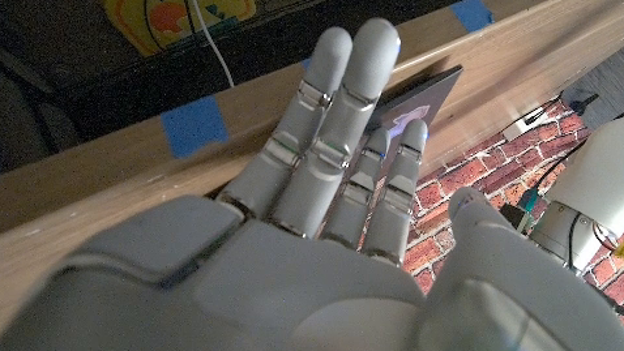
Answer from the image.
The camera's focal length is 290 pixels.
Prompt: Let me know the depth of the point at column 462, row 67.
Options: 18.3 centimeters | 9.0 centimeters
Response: 18.3 centimeters

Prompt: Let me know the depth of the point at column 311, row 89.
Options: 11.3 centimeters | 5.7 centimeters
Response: 11.3 centimeters

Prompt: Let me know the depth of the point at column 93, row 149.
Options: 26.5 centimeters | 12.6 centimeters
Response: 12.6 centimeters

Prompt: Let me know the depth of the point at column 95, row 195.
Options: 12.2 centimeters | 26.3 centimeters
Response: 12.2 centimeters

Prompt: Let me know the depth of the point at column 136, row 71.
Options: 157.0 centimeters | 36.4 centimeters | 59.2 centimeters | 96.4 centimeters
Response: 96.4 centimeters

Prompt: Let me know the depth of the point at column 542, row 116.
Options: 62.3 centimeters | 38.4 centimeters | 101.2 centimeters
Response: 101.2 centimeters

